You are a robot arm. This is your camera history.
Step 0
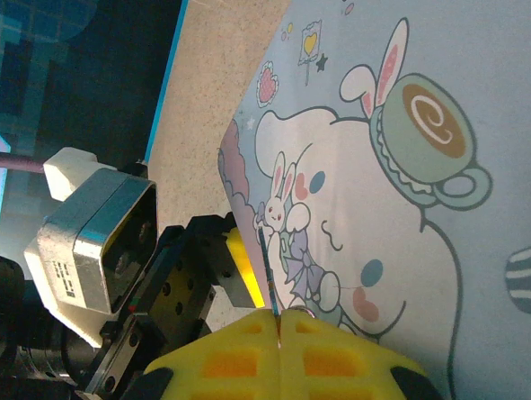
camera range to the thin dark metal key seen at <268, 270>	14.8 cm.
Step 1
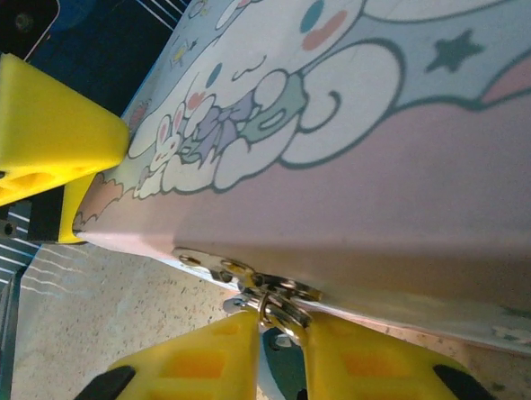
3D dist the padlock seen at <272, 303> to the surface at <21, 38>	18.0 cm.
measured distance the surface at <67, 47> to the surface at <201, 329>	67.2 cm.
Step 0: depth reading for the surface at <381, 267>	9.7 cm.
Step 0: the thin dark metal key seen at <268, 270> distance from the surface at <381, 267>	6.1 cm.
